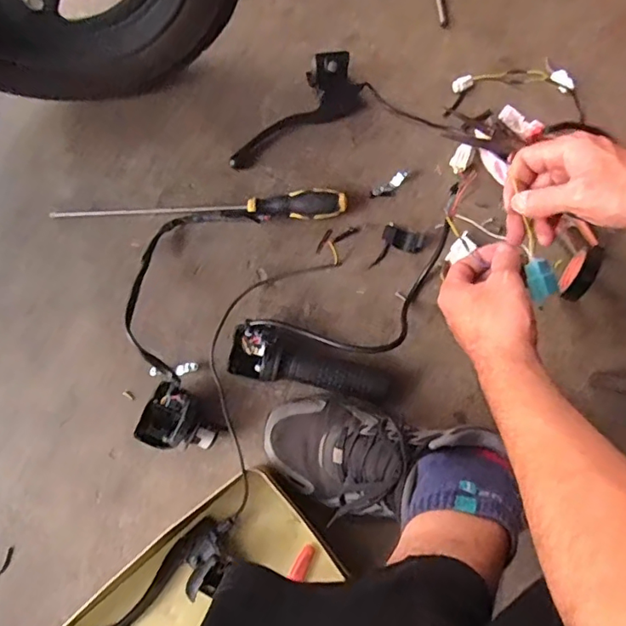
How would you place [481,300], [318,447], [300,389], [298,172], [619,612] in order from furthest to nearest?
[298,172]
[300,389]
[318,447]
[481,300]
[619,612]

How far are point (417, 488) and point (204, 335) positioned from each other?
11.81 inches

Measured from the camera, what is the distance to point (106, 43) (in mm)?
572

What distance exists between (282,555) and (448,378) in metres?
0.248

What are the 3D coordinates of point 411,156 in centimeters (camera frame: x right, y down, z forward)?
(12.0, -19.0, 64.3)

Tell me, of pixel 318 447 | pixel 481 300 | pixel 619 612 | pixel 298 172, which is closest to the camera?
pixel 619 612

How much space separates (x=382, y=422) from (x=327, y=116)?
0.384m

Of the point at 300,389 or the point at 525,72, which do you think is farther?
the point at 525,72

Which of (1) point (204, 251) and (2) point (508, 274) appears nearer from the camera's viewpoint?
(2) point (508, 274)

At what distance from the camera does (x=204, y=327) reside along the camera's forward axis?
0.601 metres

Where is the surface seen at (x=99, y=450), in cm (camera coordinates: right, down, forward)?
(-22.9, 14.7, 56.4)

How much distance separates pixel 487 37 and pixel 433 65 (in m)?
0.083

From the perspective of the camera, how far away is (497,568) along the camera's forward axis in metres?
0.343

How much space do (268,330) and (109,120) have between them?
1.135 feet

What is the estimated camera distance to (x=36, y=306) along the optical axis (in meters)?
0.594

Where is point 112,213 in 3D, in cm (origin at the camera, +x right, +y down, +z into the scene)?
(-23.7, -11.8, 62.3)

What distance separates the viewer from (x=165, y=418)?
0.529 metres

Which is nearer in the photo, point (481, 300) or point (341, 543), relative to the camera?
point (481, 300)

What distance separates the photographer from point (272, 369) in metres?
0.539

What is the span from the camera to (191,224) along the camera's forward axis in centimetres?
61.4

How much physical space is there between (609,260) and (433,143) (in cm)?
24.4

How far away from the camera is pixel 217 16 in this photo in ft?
1.802

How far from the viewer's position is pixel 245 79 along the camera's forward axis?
0.670m
